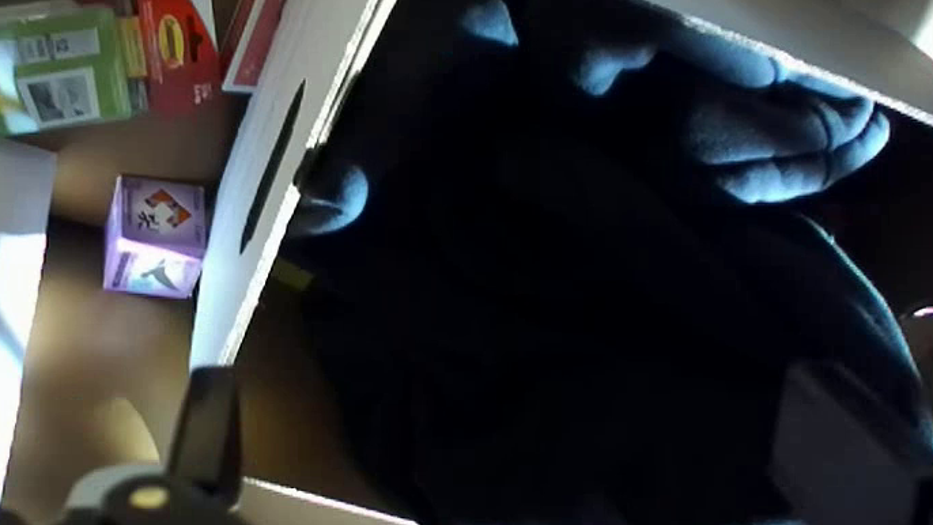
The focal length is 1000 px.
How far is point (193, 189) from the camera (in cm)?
71.9
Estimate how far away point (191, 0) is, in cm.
63.4
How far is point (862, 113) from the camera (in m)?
0.47
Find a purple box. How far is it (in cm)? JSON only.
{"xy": [155, 229], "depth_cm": 69.7}
